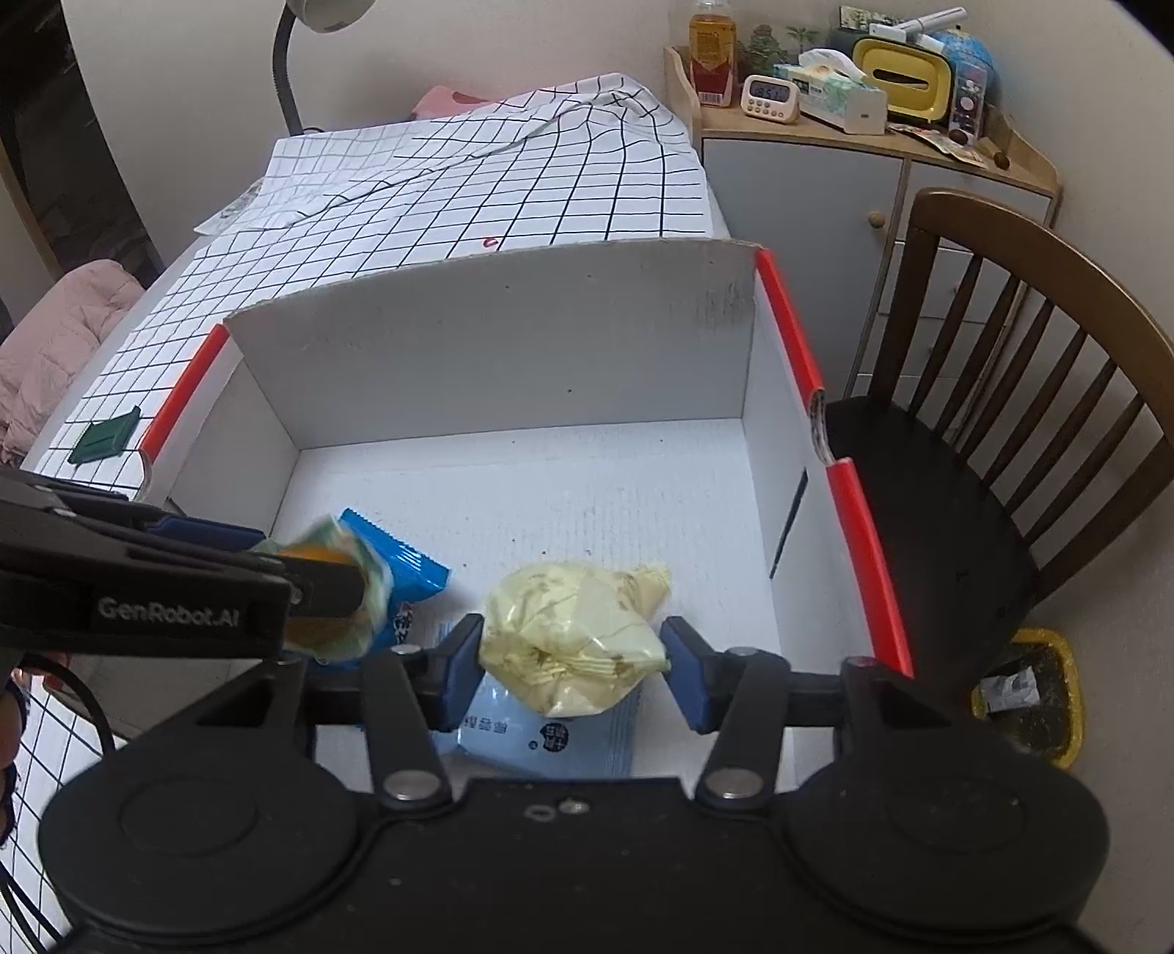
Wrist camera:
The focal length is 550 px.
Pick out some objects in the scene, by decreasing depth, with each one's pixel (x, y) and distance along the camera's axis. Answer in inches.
1. white wooden cabinet: [832, 208]; 24.2 in
2. white digital timer: [769, 98]; 21.7 in
3. dark wooden chair: [965, 577]; 20.8 in
4. tissue pack: [828, 95]; 20.7 in
5. white cardboard box: [618, 404]; 11.4 in
6. blue snack packet: [417, 577]; 8.8 in
7. blue snack packet: [497, 728]; 7.6 in

